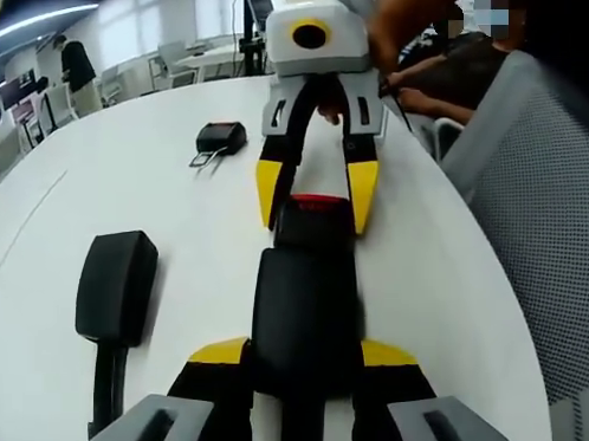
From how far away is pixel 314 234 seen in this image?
14.8 cm

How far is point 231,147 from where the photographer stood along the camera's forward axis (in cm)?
26.4

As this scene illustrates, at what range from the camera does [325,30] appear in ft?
0.435

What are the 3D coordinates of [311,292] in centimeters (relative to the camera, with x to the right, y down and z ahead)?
(0.8, 3.3, 11.1)

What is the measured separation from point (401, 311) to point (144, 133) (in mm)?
431

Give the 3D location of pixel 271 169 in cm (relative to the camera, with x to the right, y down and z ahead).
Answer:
(-1.7, -3.7, 17.9)

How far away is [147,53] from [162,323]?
5057 mm

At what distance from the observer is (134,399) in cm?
9.2

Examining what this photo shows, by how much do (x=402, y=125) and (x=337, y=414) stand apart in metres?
0.366

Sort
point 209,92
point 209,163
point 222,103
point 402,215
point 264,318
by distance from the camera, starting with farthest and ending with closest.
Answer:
point 209,92 > point 222,103 > point 209,163 > point 402,215 > point 264,318

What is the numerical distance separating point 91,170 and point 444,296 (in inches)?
17.20

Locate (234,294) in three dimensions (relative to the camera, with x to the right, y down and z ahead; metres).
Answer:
(-0.037, 0.046, 0.146)

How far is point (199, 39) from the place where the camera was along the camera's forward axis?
327.6 centimetres

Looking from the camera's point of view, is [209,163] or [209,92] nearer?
[209,163]

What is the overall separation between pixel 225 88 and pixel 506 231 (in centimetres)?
59.5

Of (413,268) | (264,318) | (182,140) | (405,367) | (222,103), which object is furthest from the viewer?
(222,103)

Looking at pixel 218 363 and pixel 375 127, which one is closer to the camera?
pixel 218 363

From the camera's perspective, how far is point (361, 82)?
0.171 meters

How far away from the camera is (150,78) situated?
3.439 meters

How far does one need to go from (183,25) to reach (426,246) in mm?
4872

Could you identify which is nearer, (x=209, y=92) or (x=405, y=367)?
(x=405, y=367)

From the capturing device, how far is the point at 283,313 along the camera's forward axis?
0.345 ft

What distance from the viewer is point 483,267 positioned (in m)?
0.152
